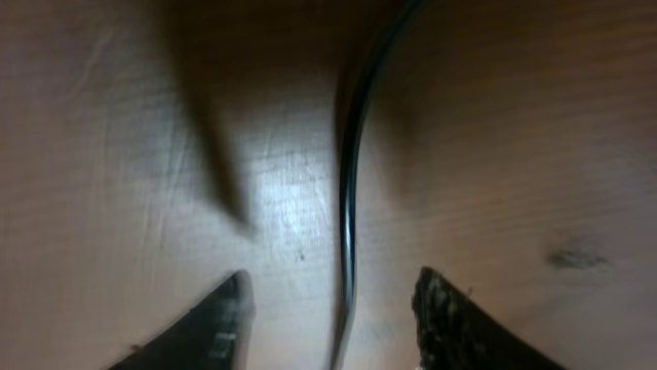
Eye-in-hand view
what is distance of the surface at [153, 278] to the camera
about 11.3 cm
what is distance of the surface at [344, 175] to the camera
about 10.0 cm
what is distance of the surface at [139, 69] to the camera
about 7.8 cm
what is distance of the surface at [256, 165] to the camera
about 9.5 cm
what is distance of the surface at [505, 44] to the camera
about 8.5 cm
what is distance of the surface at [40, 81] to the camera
about 7.7 cm
